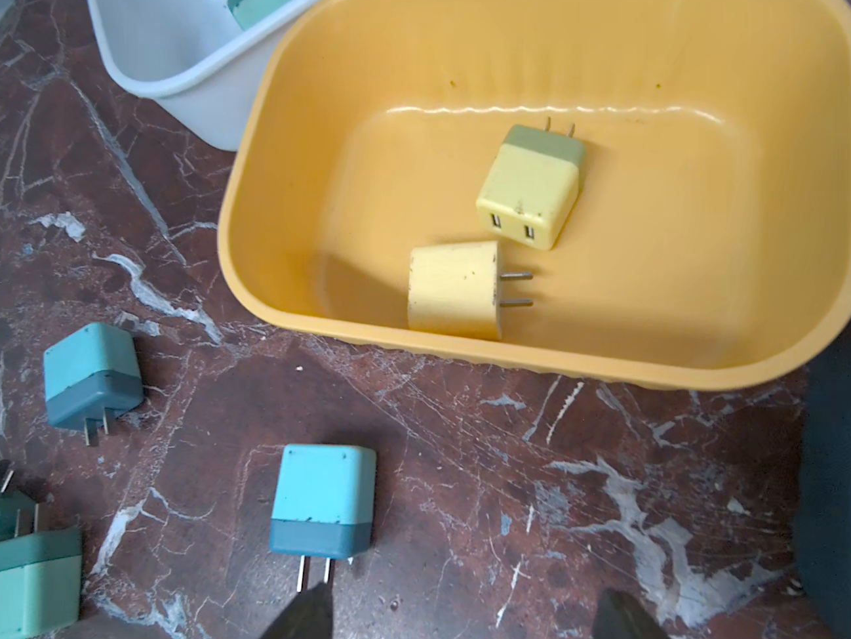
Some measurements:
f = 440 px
From the fingertips, the distance to the dark blue box located at x=846, y=505 comes to 5 in.
Aligning the TCP with the yellow box located at x=594, y=43 requires a shift to the right.
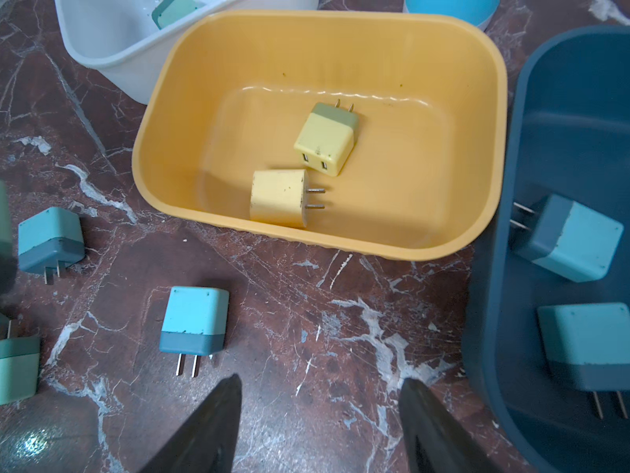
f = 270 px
From the fingertips, the distance to the dark blue bin located at x=493, y=286 comes to 4 in.
Aligning the TCP with the yellow bin located at x=145, y=164 requires a shift to the left.
